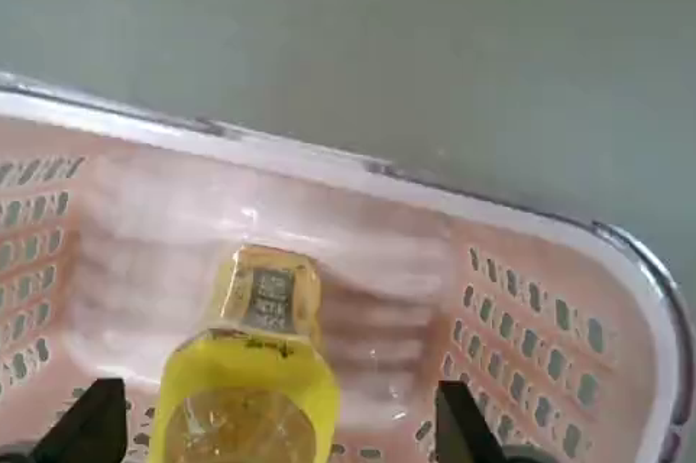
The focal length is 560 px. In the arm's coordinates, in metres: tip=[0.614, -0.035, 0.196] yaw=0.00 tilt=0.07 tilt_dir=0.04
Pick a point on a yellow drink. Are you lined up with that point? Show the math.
Yellow drink: at (240, 410)
Spot straight below the gripper: (284, 346)
Gap right in the picture ≈ -0.012 m
Gap up in the picture ≈ -0.010 m
Picture right, in the arm's axes = (cos(yaw), sin(yaw)) = (cos(0.00), sin(0.00)) = (1.000, 0.000)
Picture up, in the arm's axes = (-sin(yaw), cos(yaw)) = (0.000, 1.000)
Move = gap right * picture right + gap up * picture up = -0.012 * (1.000, 0.000) + (-0.010) * (0.000, 1.000) = (-0.012, -0.010) m
Target = tip + move = (0.614, -0.035) + (-0.012, -0.010) = (0.602, -0.045) m
Length of the move = sqrt((-0.012)^2 + (-0.010)^2) = 0.016 m
Lined up (within 0.02 m)? 0.016 < 0.02, so yes
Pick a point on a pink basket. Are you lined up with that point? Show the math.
Pink basket: at (541, 332)
Spot straight below the gripper: (284, 346)
Gap right in the picture ≈ 0.116 m
Gap up in the picture ≈ -0.018 m (measured parallel to the ground, though from here the point appears above the landing spot)
Picture right, in the arm's axes = (cos(yaw), sin(yaw)) = (cos(0.00), sin(0.00)) = (1.000, 0.000)
Picture up, in the arm's axes = (-sin(yaw), cos(yaw)) = (0.000, 1.000)
Move = gap right * picture right + gap up * picture up = 0.116 * (1.000, 0.000) + (-0.018) * (0.000, 1.000) = (0.116, -0.018) m
Target = tip + move = (0.614, -0.035) + (0.116, -0.018) = (0.730, -0.053) m
Length of the move = sqrt(0.116^2 + (-0.018)^2) = 0.117 m
Lined up (within 0.02 m)? 0.117 >= 0.02, so no
